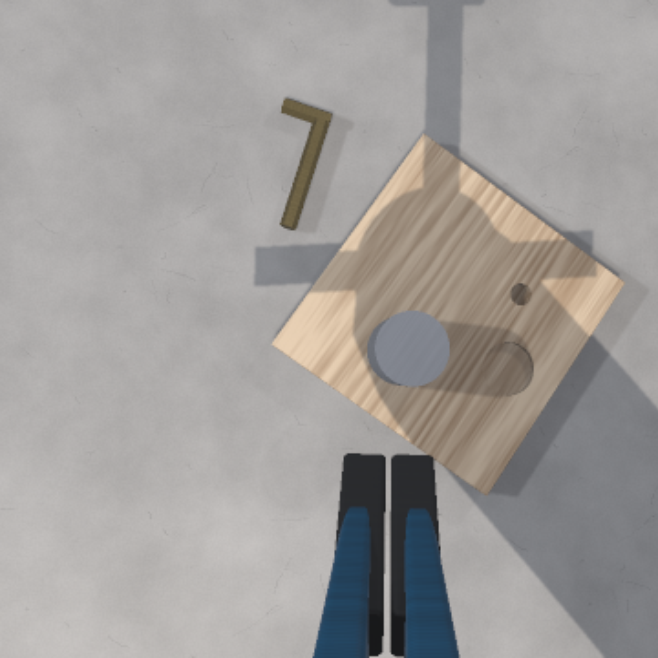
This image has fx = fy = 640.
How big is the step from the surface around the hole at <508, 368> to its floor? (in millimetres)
3
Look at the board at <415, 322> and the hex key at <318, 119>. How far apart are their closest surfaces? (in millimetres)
22
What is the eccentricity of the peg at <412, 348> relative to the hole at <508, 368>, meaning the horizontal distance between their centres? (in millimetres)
51
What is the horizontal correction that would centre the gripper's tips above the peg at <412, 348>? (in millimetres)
44
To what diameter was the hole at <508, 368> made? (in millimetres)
25
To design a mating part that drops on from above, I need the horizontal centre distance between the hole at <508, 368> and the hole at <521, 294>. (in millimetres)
35
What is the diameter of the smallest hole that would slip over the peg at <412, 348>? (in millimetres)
32
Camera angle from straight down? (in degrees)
6
